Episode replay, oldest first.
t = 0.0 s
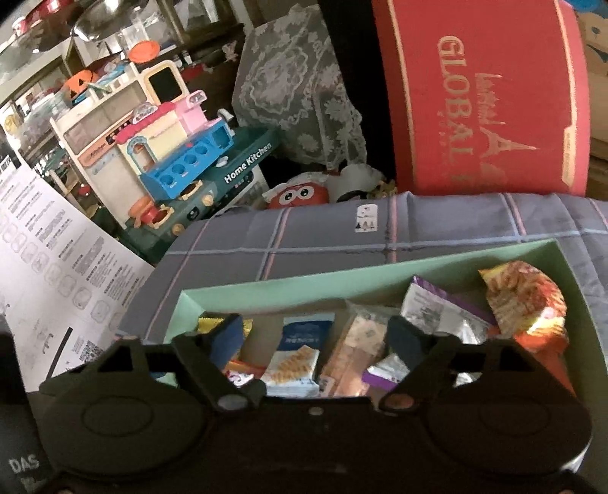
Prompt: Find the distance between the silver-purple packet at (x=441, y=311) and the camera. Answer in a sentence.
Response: The camera is separated from the silver-purple packet at (x=441, y=311) by 0.215 m.

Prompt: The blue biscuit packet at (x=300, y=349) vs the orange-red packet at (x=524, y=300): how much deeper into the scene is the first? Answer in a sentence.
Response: Along the viewing axis, the blue biscuit packet at (x=300, y=349) lies beyond the orange-red packet at (x=524, y=300) by 0.067 m.

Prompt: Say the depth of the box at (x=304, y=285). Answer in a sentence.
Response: The distance between the camera and the box at (x=304, y=285) comes out to 0.254 m.

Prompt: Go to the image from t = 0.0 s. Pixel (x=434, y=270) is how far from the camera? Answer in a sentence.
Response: The estimated depth of pixel (x=434, y=270) from the camera is 0.224 m.

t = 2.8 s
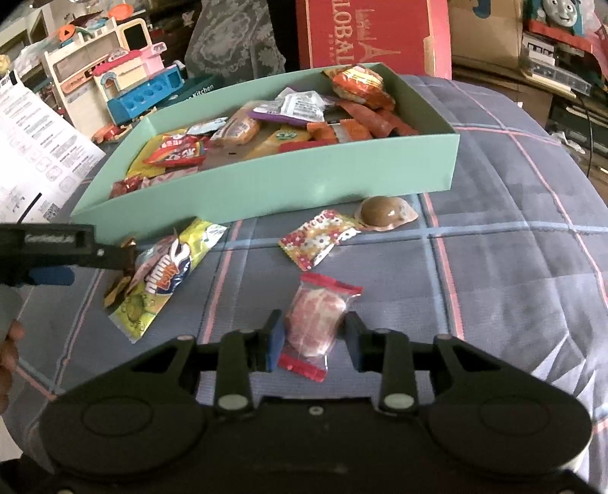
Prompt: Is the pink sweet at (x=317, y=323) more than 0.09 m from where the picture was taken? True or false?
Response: true

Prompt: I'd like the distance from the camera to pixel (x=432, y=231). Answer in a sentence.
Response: Pixel (x=432, y=231) lies at roughly 0.204 m from the camera.

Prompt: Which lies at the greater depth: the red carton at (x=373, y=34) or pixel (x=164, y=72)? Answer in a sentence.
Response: Depth comparison of the red carton at (x=373, y=34) and pixel (x=164, y=72): the farther is pixel (x=164, y=72).

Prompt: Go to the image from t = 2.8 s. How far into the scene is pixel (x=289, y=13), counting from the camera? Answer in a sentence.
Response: In camera coordinates, pixel (x=289, y=13) has a depth of 0.625 m.

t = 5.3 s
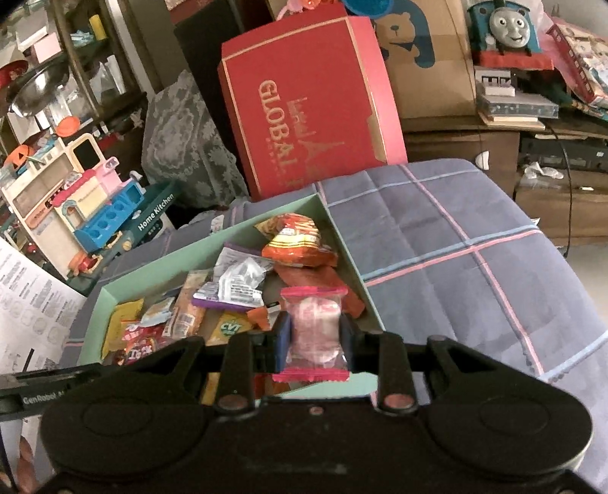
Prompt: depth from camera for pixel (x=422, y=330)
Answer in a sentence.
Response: The scene depth at pixel (x=422, y=330) is 0.242 m.

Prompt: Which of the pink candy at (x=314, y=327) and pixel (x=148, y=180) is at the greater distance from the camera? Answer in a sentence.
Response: Of the pink candy at (x=314, y=327) and pixel (x=148, y=180), the more distant from the viewpoint is pixel (x=148, y=180).

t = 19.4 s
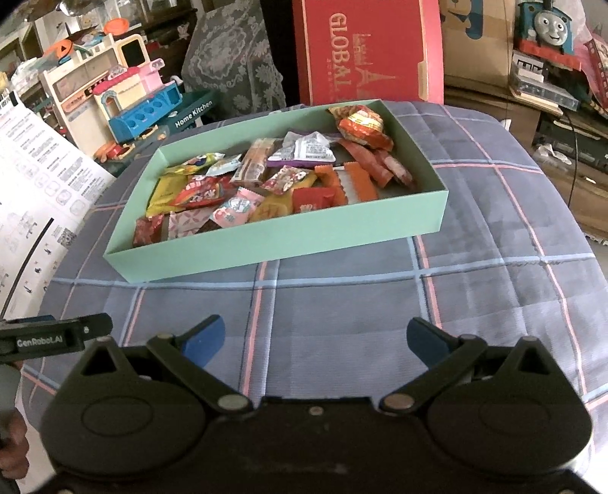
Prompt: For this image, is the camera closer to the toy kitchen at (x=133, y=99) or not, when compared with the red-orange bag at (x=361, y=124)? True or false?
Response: false

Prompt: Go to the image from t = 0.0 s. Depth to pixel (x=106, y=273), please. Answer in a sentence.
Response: The depth of pixel (x=106, y=273) is 0.454 m.

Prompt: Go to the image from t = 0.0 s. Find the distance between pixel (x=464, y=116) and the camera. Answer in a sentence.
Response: The distance between the lens and pixel (x=464, y=116) is 0.338 m.

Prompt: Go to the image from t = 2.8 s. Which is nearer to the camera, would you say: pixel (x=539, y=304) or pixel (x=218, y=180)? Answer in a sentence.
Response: Between pixel (x=539, y=304) and pixel (x=218, y=180), the one more in the foreground is pixel (x=539, y=304).

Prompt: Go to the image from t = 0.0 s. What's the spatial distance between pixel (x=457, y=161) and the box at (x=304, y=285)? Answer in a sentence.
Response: The distance separating pixel (x=457, y=161) and the box at (x=304, y=285) is roughly 0.308 m.

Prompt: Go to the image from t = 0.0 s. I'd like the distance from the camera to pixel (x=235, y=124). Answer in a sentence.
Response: Seen from the camera, pixel (x=235, y=124) lies at a depth of 0.990 m.

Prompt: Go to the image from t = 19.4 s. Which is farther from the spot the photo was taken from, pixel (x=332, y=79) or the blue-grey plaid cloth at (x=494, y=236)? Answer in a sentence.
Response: In terms of distance to the camera, between pixel (x=332, y=79) and the blue-grey plaid cloth at (x=494, y=236) the larger belongs to pixel (x=332, y=79).

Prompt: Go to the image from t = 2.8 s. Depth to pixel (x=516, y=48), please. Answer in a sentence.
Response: The z-distance from the camera to pixel (x=516, y=48) is 0.417 m.

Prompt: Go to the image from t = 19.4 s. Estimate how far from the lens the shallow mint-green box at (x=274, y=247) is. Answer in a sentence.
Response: Along the camera's viewing axis, the shallow mint-green box at (x=274, y=247) is 0.280 m out.

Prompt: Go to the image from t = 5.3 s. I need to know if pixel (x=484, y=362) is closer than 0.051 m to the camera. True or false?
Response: false

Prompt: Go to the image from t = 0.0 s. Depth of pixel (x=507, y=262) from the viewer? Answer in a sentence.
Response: Looking through the camera, pixel (x=507, y=262) is about 0.202 m away.

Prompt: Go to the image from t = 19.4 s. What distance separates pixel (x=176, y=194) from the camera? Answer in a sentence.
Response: The camera sees pixel (x=176, y=194) at a depth of 0.362 m.

